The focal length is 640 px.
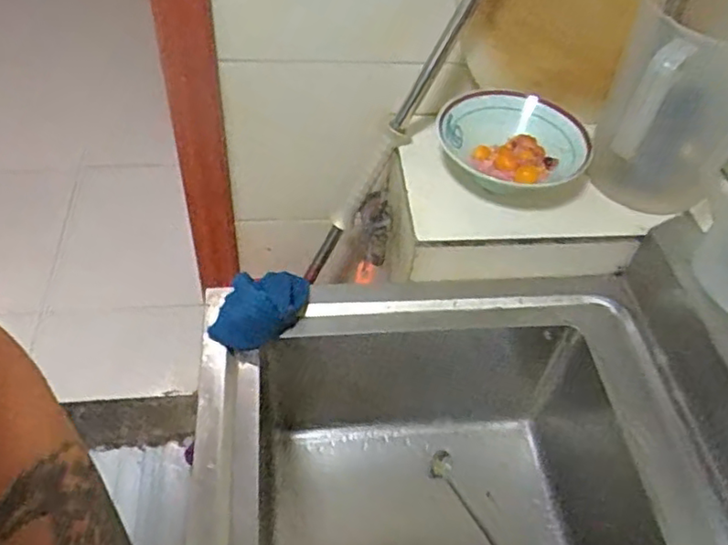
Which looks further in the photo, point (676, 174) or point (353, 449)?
point (353, 449)

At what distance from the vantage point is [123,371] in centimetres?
156.9

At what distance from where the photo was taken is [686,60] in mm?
691

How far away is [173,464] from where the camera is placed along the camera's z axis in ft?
4.799

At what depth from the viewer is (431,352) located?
849 millimetres

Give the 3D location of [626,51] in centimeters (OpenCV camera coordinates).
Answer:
(35.6, -30.0, 87.3)

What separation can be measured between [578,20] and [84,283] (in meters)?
1.365

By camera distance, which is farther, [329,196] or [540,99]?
[329,196]

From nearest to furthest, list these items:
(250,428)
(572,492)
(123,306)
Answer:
(250,428)
(572,492)
(123,306)

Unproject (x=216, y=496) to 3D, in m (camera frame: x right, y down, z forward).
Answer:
(-0.148, 0.224, 0.644)

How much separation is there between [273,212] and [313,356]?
362 millimetres

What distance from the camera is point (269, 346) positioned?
0.767m

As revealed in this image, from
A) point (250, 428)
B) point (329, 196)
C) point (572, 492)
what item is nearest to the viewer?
point (250, 428)

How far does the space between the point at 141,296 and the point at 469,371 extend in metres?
1.066

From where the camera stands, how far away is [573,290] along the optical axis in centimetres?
86.4

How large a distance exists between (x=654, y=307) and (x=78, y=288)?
1398 millimetres

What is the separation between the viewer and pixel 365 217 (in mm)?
1012

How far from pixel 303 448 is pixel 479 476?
26.2 centimetres

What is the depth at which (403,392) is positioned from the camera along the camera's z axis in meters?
0.908

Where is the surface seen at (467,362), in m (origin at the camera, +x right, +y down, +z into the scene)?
(0.141, 0.122, 0.873)

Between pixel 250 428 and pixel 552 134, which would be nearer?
pixel 250 428

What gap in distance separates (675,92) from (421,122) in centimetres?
34.9

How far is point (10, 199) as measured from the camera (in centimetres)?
171.7
